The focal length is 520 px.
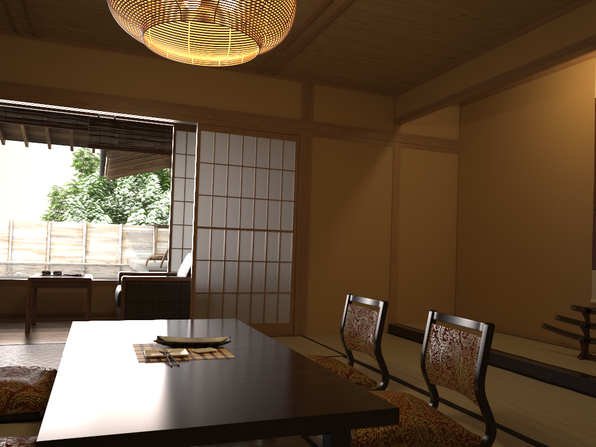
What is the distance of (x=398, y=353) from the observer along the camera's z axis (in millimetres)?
4250

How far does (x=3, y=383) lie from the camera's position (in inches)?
94.4

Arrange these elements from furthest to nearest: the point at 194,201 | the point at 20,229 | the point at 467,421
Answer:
the point at 20,229
the point at 194,201
the point at 467,421

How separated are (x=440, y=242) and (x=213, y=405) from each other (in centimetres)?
446

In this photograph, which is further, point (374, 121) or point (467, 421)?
point (374, 121)

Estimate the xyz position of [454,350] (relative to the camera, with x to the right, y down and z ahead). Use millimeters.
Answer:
(727, 543, 2400)

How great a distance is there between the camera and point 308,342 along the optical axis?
461 centimetres

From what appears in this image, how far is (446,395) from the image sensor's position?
3030 mm

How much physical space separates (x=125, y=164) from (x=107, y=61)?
5.06 m

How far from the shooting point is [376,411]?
1542 mm

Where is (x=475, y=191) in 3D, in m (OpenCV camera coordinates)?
(1.86, -0.45, 5.41)

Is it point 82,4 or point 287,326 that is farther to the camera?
point 287,326

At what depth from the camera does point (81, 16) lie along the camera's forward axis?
12.6 feet

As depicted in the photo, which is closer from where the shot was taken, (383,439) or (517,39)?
(383,439)

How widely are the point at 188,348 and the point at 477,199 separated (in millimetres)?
3937

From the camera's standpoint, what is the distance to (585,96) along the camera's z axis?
423 cm

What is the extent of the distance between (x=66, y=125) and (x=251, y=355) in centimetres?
469

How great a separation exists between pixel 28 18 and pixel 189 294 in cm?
264

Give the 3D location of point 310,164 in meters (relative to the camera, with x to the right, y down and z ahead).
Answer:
(0.12, -0.68, 5.04)

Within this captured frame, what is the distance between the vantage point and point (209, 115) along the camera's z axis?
4.68 m

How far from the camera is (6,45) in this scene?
4111 millimetres

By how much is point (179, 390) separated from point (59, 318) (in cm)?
451

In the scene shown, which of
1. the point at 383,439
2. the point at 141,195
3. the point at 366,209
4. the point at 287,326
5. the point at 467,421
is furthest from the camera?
the point at 141,195
